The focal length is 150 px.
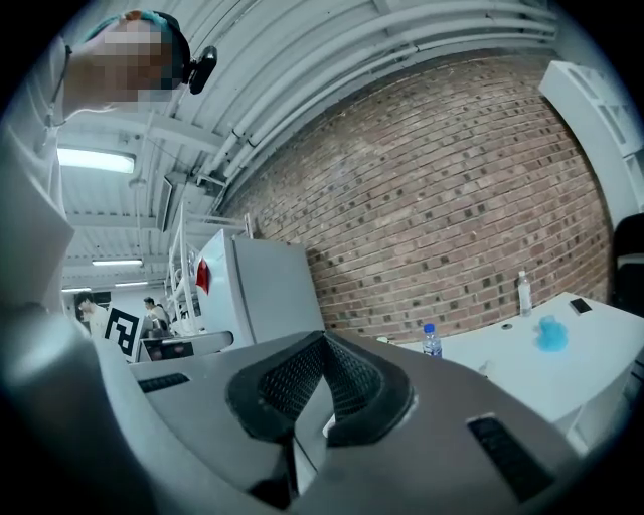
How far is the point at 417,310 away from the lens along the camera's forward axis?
2.354ft

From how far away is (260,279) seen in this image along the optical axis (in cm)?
65.9

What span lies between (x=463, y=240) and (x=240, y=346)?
1108mm

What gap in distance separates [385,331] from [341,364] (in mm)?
870

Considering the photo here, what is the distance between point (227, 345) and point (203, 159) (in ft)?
7.28

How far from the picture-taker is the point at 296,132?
1.16 meters

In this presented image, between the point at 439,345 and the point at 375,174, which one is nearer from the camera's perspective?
the point at 439,345

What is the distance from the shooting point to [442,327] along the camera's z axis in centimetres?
64.1

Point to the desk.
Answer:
(564,367)

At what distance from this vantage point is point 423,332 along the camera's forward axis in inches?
27.30

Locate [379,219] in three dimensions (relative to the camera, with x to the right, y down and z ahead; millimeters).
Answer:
(324, -217, 821)

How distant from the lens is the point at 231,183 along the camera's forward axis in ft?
5.52

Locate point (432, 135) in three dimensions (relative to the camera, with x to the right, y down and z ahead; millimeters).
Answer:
(631, -709, 620)

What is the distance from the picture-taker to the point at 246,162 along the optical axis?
4.165ft

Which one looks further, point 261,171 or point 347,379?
point 261,171

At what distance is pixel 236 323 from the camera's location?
507 millimetres

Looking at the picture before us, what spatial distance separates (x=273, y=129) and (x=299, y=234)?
0.97m

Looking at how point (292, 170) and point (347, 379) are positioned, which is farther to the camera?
point (292, 170)
